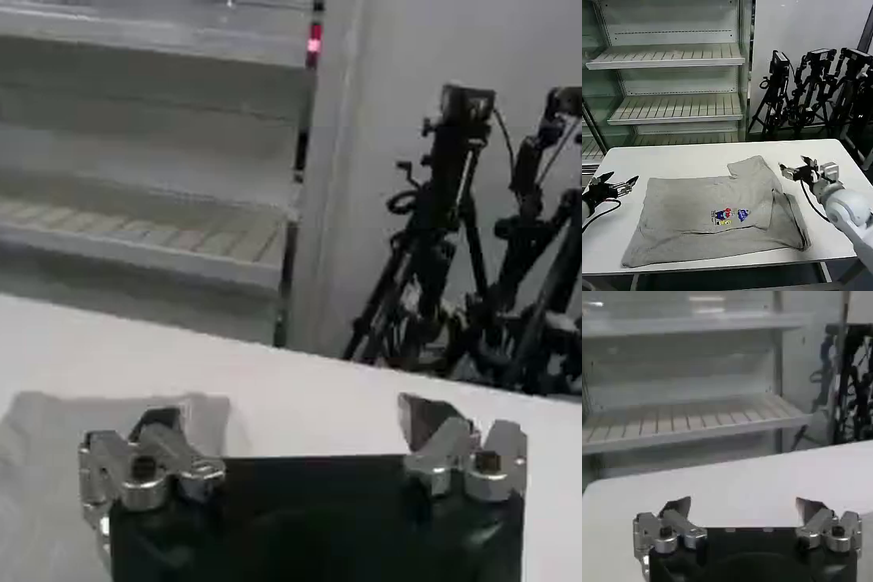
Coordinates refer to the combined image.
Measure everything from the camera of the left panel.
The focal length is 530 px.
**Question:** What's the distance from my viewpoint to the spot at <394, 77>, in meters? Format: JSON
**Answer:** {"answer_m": 1.269}

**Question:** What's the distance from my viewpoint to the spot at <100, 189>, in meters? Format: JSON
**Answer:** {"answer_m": 1.287}

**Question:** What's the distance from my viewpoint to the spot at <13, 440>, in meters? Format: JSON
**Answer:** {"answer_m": 0.372}

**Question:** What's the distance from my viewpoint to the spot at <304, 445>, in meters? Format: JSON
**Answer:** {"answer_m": 0.403}

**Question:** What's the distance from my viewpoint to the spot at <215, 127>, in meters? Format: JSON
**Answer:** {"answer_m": 1.221}

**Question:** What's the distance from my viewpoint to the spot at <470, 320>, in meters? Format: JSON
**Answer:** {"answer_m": 1.008}

